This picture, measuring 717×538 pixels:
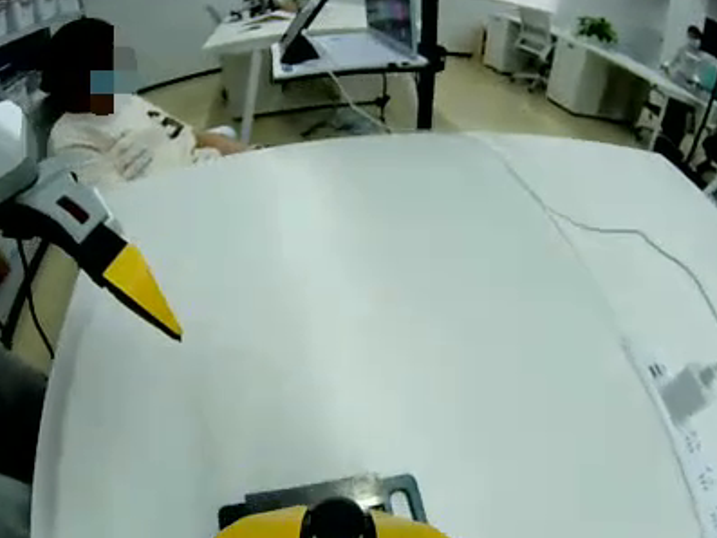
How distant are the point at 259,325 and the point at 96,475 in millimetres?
192

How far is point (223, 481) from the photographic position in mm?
225

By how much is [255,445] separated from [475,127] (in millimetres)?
2631

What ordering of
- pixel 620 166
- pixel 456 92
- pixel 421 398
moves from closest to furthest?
pixel 421 398
pixel 620 166
pixel 456 92

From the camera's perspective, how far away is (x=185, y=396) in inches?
10.69

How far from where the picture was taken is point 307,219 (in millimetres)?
435

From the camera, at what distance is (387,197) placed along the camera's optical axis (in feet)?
1.537

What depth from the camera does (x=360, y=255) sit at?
1.283 ft

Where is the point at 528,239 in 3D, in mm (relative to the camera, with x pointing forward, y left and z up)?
(424, -201, 40)

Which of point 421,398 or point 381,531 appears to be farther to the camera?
point 421,398

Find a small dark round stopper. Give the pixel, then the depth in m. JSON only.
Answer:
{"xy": [338, 526], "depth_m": 0.102}

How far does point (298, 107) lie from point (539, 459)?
2763 mm

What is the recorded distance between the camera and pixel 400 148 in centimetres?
57.0

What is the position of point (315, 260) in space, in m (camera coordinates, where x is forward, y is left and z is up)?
(0.385, 0.043, 0.008)

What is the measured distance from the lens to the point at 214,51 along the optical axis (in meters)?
1.504

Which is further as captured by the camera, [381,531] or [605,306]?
[605,306]

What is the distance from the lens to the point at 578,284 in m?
0.375

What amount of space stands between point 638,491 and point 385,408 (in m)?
0.234
